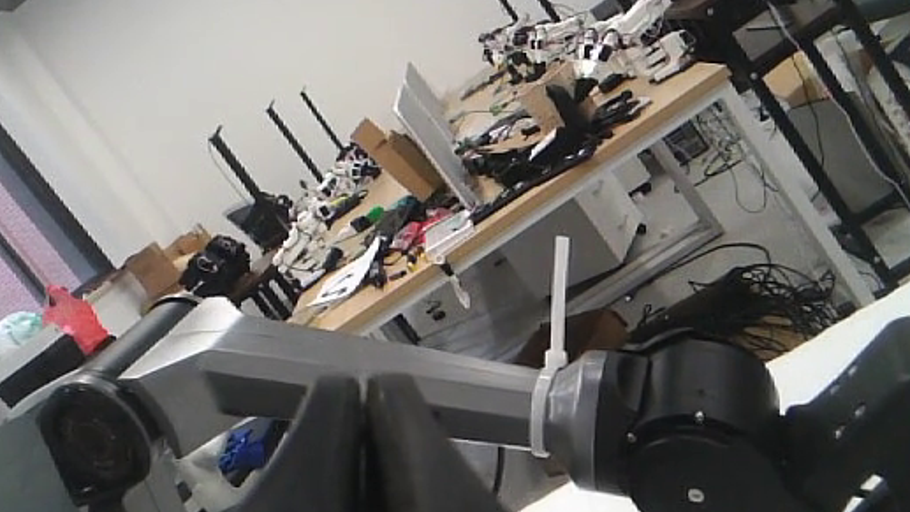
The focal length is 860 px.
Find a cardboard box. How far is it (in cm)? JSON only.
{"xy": [396, 153], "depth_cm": 234.6}
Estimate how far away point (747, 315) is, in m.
2.01
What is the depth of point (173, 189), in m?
5.51
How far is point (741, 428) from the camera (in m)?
0.30
